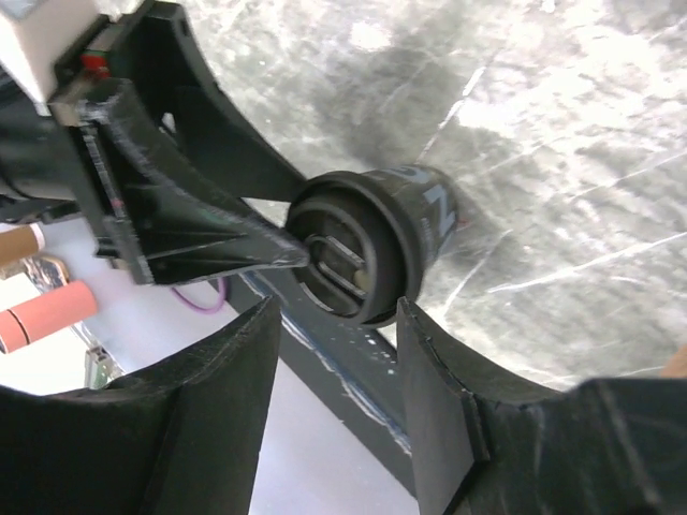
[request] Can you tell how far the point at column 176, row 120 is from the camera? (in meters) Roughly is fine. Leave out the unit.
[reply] 0.22
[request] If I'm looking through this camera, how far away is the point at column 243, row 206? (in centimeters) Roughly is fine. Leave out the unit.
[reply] 20
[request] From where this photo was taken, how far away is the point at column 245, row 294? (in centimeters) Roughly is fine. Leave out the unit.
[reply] 45
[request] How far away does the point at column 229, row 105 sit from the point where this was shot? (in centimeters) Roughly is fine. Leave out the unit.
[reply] 22
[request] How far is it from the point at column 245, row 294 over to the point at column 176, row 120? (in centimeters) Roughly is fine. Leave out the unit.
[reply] 26
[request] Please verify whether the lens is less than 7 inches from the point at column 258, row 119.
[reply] No
